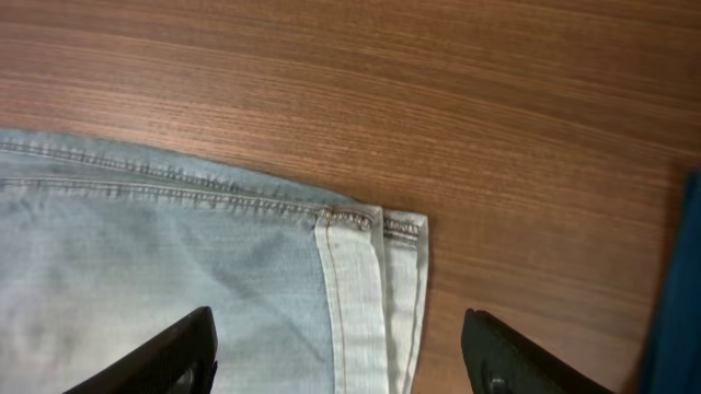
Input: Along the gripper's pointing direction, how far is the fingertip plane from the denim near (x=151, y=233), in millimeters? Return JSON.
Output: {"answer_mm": 144}
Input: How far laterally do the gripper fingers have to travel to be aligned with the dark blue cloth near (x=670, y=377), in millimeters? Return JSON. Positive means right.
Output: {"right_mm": 185}
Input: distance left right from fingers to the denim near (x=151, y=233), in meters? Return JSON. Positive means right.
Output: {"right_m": -0.140}
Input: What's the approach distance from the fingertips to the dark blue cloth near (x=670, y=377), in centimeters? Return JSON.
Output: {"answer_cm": 7.0}
